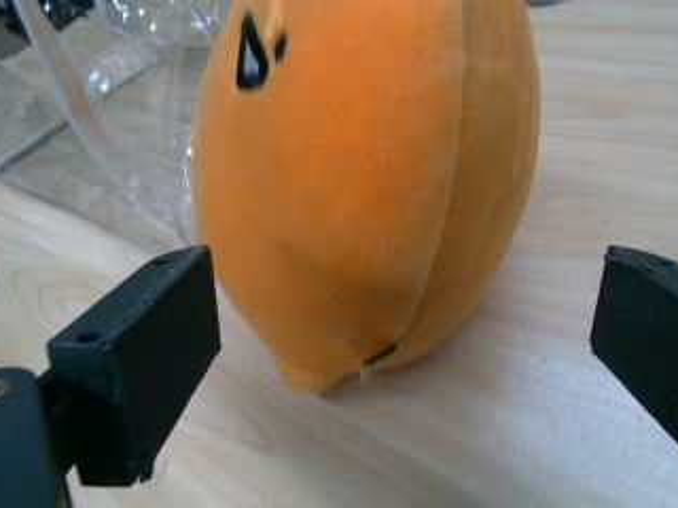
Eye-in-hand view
Is point (145,49) more than 30 cm from where the picture was taken? (yes/no)
=> yes
Is point (202,390) more than 30 cm from where the picture was taken? (yes/no)
=> no
Is point (638,415) more than 30 cm from where the picture was taken? (yes/no)
=> no
Is point (77,197) more than 20 cm from where the picture was taken? (yes/no)
=> yes
